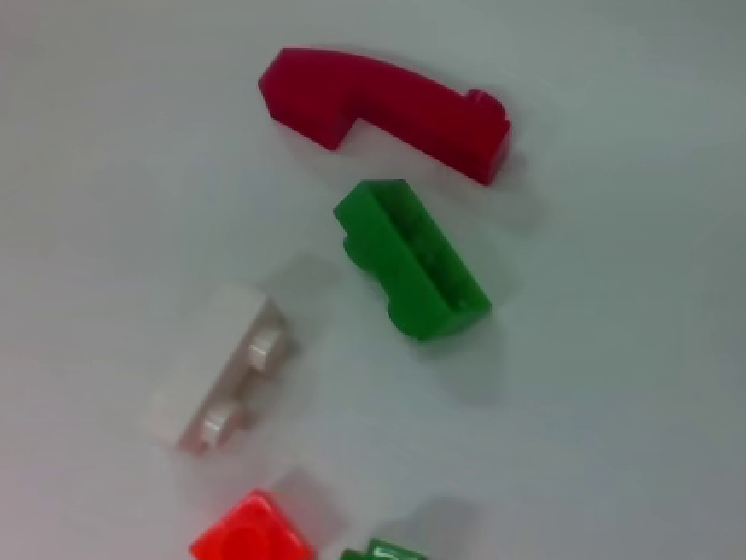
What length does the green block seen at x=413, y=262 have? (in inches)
Approximately 1.3 inches.
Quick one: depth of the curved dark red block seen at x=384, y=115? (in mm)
Approximately 207 millimetres.
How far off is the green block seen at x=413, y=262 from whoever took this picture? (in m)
0.192 metres or so.
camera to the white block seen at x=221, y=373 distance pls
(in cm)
Estimated at 18.6 centimetres.
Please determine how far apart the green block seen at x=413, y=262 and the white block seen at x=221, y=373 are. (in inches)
1.6 inches
